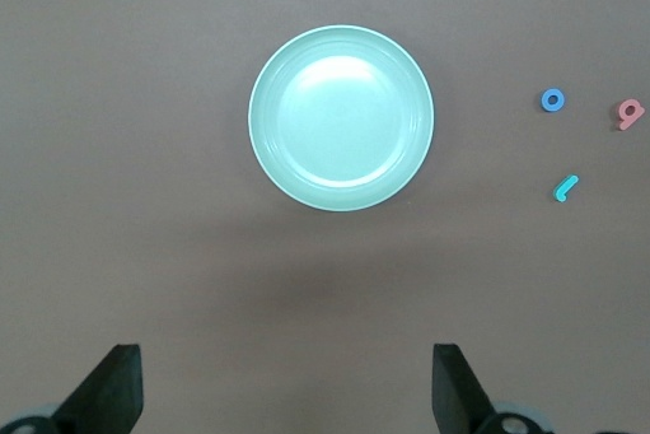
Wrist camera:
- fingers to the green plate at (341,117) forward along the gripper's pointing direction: 39.0 cm.
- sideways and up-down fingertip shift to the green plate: Right 3.4 cm, up 8.4 cm.
